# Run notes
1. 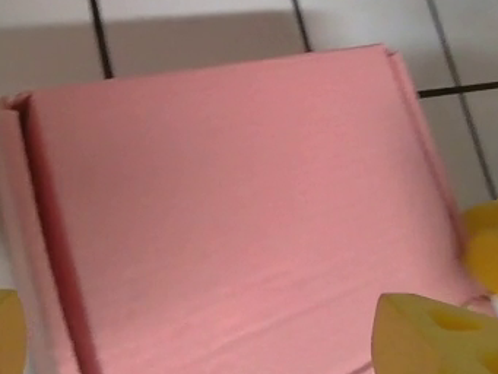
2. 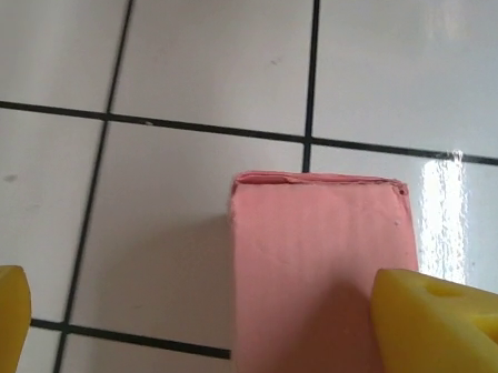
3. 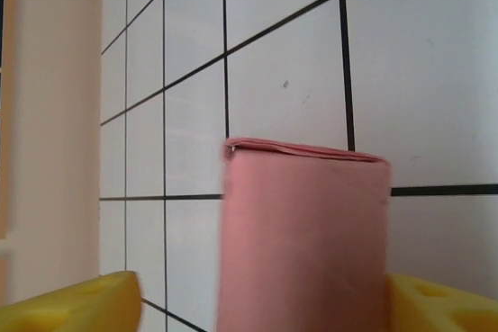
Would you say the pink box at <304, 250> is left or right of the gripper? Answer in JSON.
{"result": "right"}
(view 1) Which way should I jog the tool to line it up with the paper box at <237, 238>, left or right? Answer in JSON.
{"result": "right"}
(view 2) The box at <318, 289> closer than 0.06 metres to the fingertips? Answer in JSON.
{"result": true}
